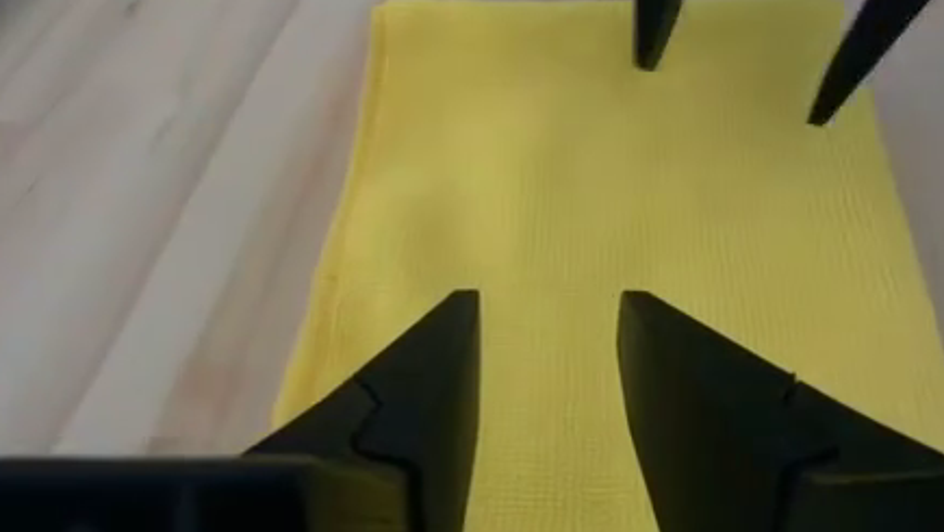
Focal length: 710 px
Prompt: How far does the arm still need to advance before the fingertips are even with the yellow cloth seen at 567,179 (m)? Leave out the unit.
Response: 0.101

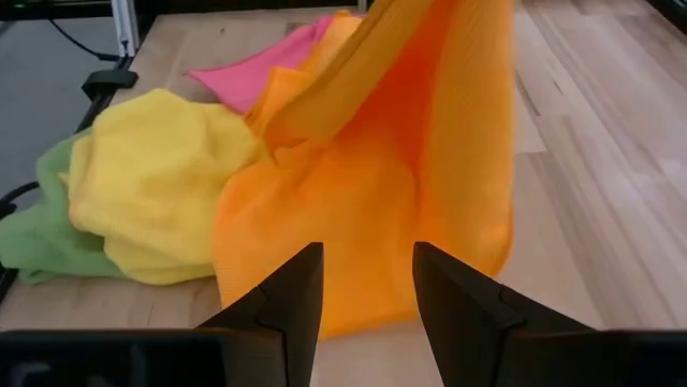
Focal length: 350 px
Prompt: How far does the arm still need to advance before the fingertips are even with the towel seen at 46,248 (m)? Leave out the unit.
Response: 0.121

